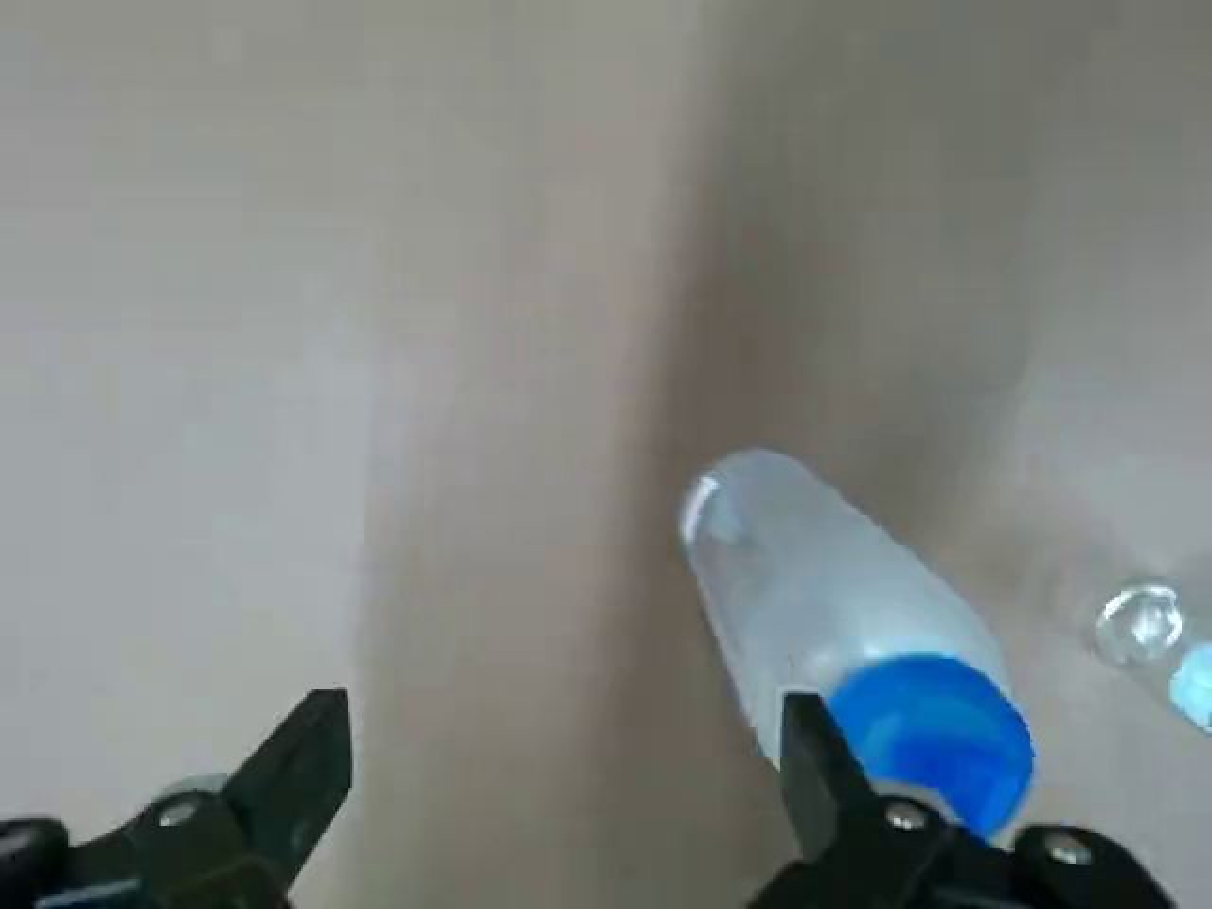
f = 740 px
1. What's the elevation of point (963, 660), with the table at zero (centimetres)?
23.9
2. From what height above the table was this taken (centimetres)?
42.7
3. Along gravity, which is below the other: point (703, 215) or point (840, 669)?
point (703, 215)
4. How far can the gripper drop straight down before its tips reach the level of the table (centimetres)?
28.7
